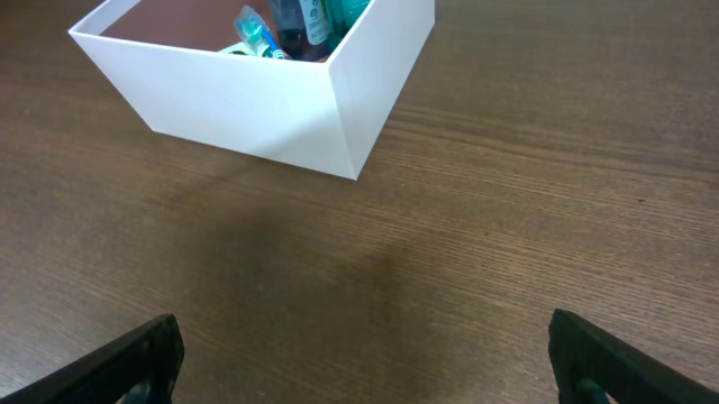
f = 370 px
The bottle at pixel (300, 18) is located 27.0 cm from the end effector's fingertips.
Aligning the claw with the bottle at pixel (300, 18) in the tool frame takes 4.6 cm to the left and 8.3 cm up.
